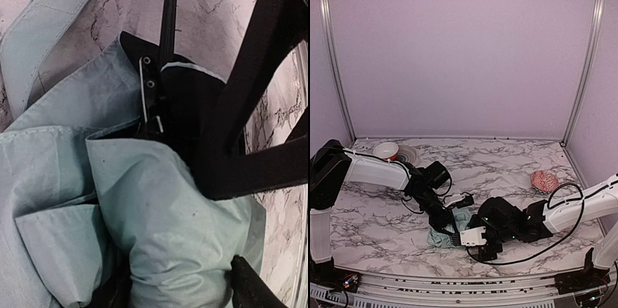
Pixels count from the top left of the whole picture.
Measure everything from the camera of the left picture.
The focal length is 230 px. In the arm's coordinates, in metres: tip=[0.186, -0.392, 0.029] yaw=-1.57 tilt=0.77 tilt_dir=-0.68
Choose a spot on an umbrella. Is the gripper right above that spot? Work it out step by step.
Umbrella: at (164, 207)
Where the gripper would land: (184, 269)
Error right in the image ~ -0.020 m
Error up in the image ~ 0.032 m
Image right, in the arm's axes = (cos(yaw), sin(yaw)) = (cos(-1.57), sin(-1.57)) = (0.001, -1.000)
Image up, in the arm's axes = (-sin(yaw), cos(yaw)) = (1.000, 0.001)
Move = error right * image right + error up * image up = -0.020 * (0.001, -1.000) + 0.032 * (1.000, 0.001) = (0.032, 0.020) m
New position = tip + move = (0.186, -0.392) + (0.032, 0.020) = (0.218, -0.372) m
Distance to move = sqrt(0.032**2 + 0.020**2) = 0.038 m
Lined up (within 0.02 m)? 0.038 >= 0.02, so no
